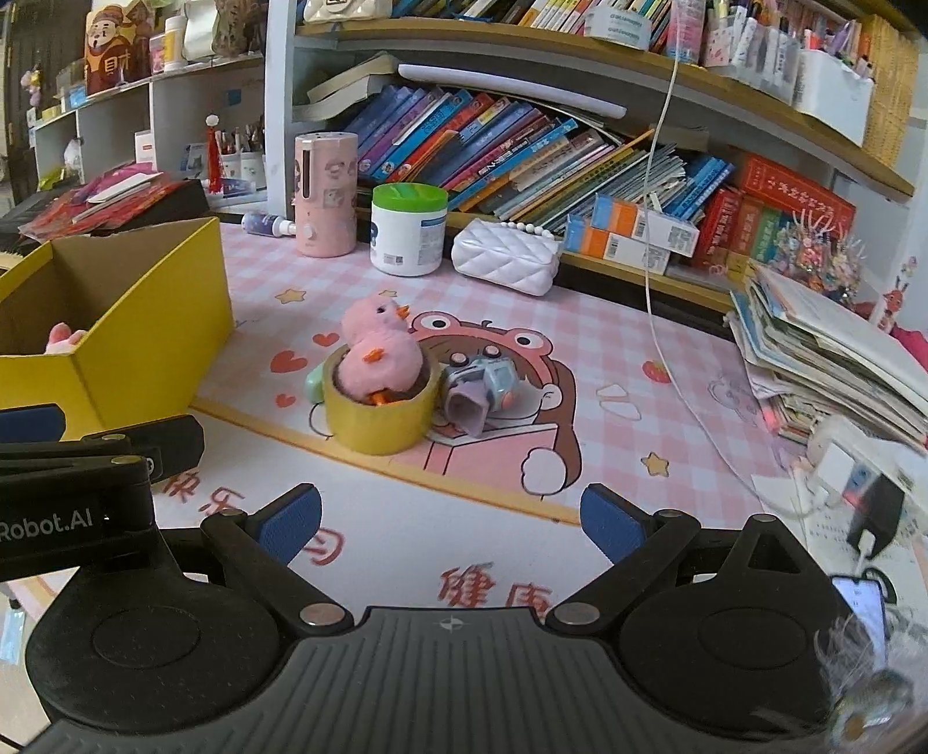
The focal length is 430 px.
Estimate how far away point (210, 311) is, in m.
0.333
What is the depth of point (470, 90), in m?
0.513
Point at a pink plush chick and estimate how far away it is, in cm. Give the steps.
Location: (384, 359)
Edge pixels: (342, 388), (418, 346)
Size in pixels = √((418 - 342)² + (388 - 346)²) = 87 px
Real size ≈ 6.0 cm
Distance = focal length × real size / size in pixels = 430 × 6.0 / 87 = 29.7 cm
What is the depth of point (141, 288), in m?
0.223
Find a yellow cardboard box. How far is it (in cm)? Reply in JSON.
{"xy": [149, 292], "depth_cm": 23.4}
